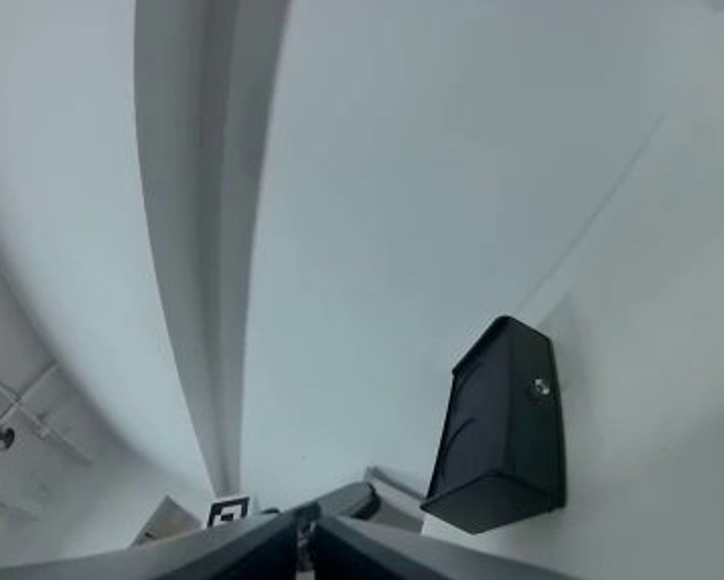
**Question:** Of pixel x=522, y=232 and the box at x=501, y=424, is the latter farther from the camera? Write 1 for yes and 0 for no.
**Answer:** 0

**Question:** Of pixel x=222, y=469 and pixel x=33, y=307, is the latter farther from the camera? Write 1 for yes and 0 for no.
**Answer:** 0

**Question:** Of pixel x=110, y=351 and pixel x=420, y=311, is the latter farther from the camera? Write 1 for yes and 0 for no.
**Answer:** 0

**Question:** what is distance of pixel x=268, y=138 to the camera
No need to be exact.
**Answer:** 0.52 m

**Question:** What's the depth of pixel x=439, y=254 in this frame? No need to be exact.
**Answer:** 0.54 m

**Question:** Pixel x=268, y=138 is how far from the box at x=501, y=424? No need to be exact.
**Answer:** 0.55 m

